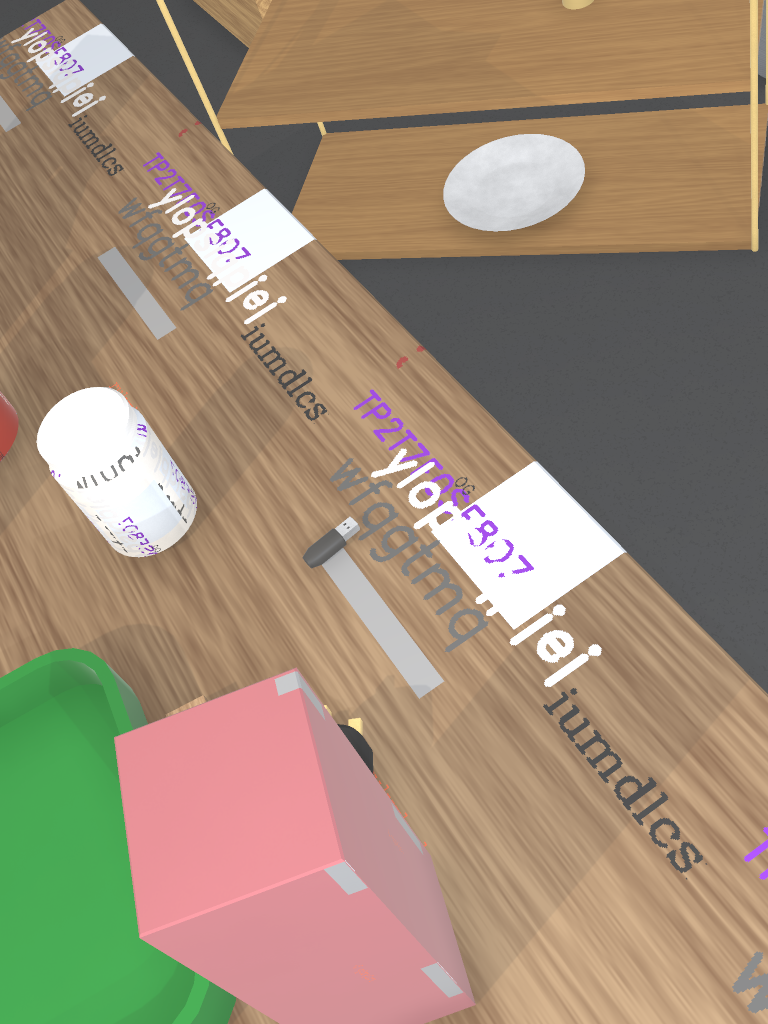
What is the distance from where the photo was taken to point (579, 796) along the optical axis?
0.544 meters

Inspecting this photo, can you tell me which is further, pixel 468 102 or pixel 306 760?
pixel 468 102

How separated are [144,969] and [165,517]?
253mm

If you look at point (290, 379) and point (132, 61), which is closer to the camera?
point (290, 379)

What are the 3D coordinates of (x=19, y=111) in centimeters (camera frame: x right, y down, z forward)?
(-33.5, -36.8, 104.4)

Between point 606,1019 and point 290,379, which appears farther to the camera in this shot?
point 290,379

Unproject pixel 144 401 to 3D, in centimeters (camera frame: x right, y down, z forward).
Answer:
(-16.5, -7.6, 78.0)

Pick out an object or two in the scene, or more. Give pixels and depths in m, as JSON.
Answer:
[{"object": "plug", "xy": [330, 543], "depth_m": 0.656}]

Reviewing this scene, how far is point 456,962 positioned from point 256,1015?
4.06 inches

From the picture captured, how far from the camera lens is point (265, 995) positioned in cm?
41.9

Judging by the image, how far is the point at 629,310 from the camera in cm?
162.7

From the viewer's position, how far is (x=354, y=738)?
0.550 metres

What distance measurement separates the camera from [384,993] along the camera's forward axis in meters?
0.455

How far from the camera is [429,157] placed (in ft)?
6.289

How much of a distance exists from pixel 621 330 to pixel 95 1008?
126.7 cm

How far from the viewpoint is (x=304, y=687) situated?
38.8 centimetres

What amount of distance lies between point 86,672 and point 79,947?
14.8cm

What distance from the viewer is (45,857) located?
1.961 ft
